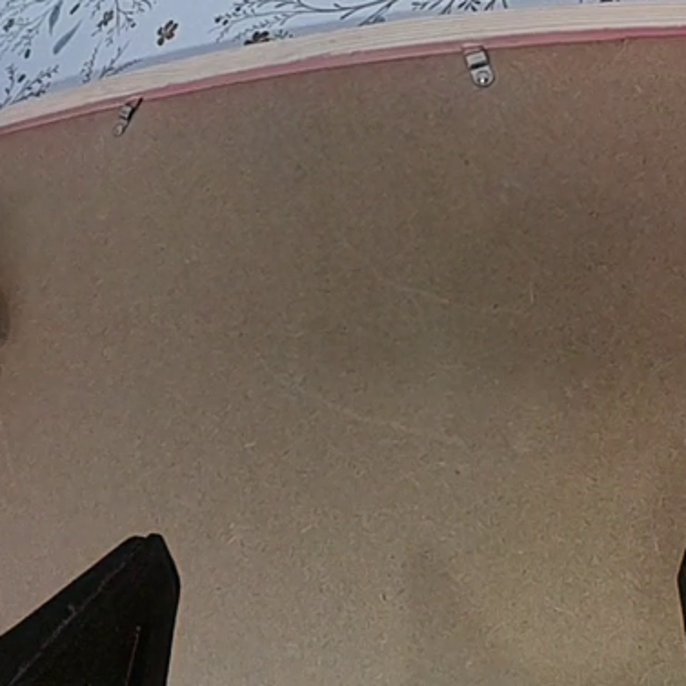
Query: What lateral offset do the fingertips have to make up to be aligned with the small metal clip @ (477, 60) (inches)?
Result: Right 0.9 inches.
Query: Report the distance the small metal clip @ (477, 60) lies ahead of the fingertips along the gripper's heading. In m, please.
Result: Around 0.195 metres.
